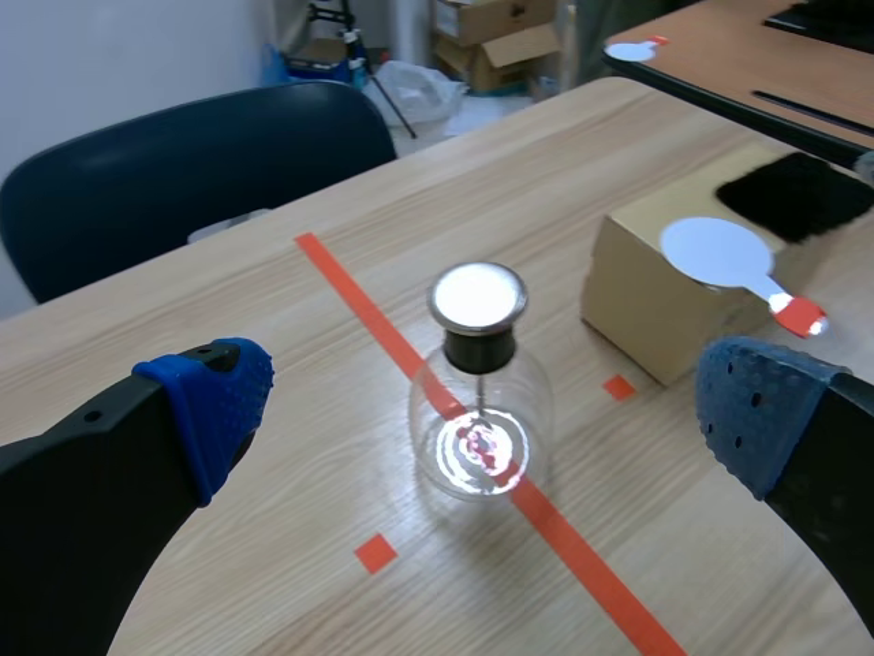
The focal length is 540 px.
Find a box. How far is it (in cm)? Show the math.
Location: (481, 21)
Endpoints: (434, 23), (551, 23)
Apparent size = 551 - 434 = 117 px
Real size ≈ 46.3 cm
Distance = focal length · real size / apparent size = 540 · 46.3 / 117 = 213.7 cm
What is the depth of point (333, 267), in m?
0.517
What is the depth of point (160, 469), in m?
0.084
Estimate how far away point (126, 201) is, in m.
0.567
